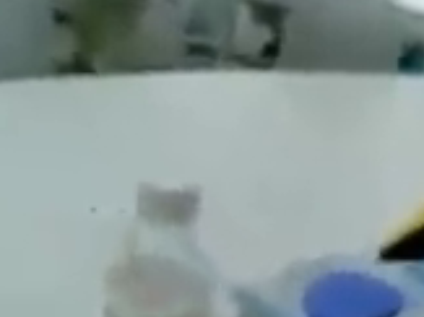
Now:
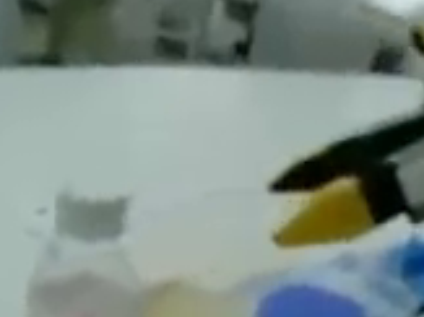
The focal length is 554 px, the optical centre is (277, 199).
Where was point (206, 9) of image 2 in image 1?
[232, 13]
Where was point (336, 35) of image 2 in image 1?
[363, 34]
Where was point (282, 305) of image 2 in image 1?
[326, 289]
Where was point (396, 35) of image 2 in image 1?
[423, 32]
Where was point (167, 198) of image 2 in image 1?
[212, 197]
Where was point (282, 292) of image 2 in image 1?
[326, 278]
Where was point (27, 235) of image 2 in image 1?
[83, 233]
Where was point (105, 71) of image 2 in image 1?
[141, 78]
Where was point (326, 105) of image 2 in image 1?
[356, 104]
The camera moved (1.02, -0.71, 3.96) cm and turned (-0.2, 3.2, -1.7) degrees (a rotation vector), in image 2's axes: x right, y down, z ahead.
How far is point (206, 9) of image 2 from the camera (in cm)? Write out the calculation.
In image 1: (232, 13)
Lens distortion: too large to triangulate
Depth ~ 311.7 cm
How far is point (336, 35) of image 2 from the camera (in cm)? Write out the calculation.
In image 1: (363, 34)
Lens distortion: too large to triangulate
Depth ~ 213.9 cm
